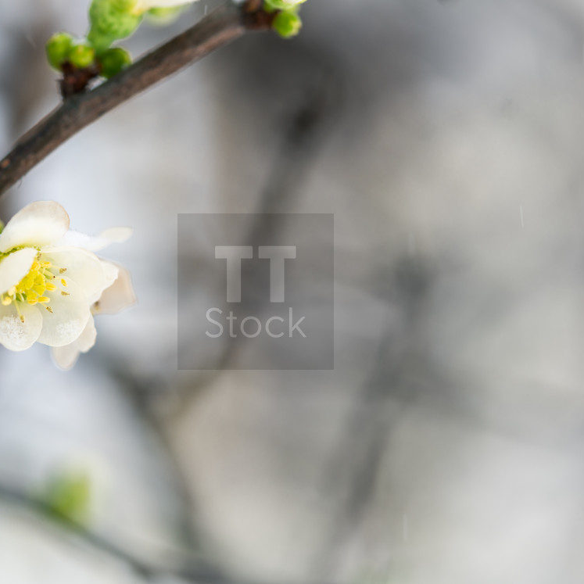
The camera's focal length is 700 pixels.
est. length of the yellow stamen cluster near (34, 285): 1.6 cm
